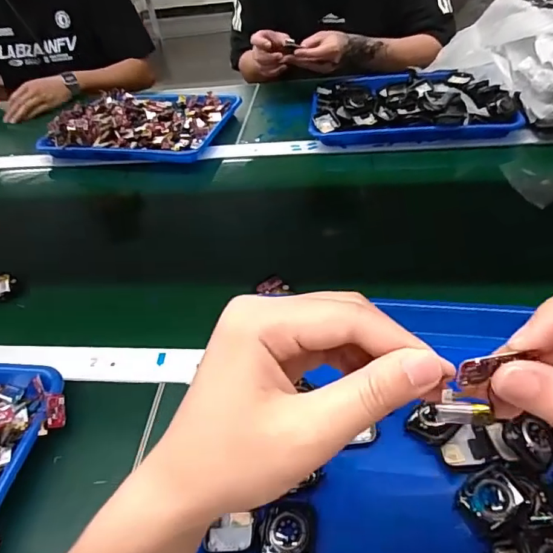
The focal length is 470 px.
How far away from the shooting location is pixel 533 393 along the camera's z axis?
0.538 feet

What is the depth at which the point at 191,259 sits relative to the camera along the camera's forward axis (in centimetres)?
93.4

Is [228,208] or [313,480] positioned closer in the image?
[313,480]

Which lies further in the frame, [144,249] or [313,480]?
[144,249]

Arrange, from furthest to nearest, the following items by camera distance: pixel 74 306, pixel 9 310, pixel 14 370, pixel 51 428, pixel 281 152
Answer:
pixel 281 152 → pixel 74 306 → pixel 9 310 → pixel 14 370 → pixel 51 428

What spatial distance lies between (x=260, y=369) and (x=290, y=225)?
2.918ft

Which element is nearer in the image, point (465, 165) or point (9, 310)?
point (9, 310)

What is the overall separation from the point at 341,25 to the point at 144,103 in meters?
0.498

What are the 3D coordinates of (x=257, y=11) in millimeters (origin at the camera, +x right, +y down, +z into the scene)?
(-46, -621, 1062)

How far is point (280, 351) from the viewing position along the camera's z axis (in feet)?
0.561

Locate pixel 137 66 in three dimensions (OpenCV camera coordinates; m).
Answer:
(-0.333, -0.503, 1.085)

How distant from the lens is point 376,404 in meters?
0.162

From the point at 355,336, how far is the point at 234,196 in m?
0.824

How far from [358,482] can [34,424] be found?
27.2 centimetres

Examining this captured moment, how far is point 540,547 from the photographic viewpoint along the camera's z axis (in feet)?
0.970

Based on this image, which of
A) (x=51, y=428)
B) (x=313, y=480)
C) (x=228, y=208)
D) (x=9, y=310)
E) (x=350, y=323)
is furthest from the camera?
(x=228, y=208)

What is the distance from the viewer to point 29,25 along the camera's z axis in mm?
1090

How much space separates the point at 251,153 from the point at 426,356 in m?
0.660

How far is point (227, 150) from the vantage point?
0.770 meters

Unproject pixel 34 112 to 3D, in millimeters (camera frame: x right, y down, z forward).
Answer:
(-545, -369, 1022)

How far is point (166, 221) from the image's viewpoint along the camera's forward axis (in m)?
0.889

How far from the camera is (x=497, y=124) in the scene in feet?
2.273

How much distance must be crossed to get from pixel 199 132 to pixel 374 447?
63.3 cm
